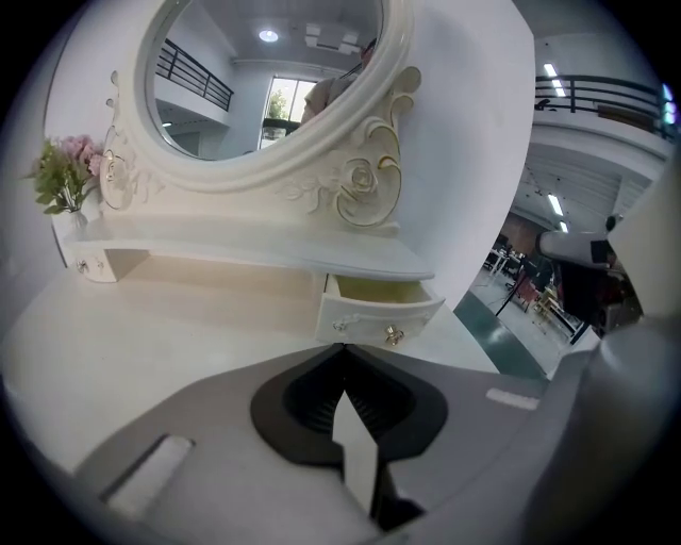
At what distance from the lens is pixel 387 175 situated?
9.95 inches

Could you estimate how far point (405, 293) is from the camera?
0.842 ft

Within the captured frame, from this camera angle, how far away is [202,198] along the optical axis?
0.211 metres

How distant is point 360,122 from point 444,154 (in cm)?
24.0

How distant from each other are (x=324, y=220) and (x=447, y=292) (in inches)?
22.74

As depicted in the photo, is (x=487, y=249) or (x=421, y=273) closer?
(x=421, y=273)

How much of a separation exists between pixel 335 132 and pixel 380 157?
8.6 cm

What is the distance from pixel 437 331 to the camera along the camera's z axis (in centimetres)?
26.1

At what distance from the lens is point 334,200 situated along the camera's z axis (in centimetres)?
26.0

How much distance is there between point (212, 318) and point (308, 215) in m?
0.219

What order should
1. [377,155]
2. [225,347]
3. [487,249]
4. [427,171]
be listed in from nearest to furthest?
[225,347], [377,155], [427,171], [487,249]

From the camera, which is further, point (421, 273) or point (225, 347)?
point (421, 273)

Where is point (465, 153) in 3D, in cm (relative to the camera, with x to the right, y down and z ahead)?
(31.1, -29.5, 29.7)

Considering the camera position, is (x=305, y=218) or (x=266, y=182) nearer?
(x=266, y=182)

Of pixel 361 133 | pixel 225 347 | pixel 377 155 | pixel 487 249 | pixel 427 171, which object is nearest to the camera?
pixel 225 347

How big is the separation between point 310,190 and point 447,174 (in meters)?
0.338

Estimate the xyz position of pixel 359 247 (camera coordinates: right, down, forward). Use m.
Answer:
(0.025, -0.035, 0.253)

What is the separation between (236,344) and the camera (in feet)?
0.542

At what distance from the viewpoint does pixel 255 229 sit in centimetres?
22.9

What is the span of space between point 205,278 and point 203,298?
4.6cm

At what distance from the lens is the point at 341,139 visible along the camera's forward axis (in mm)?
206

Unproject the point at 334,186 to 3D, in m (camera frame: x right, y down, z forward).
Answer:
(-0.014, -0.136, 0.247)

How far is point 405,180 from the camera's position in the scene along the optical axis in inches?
12.43
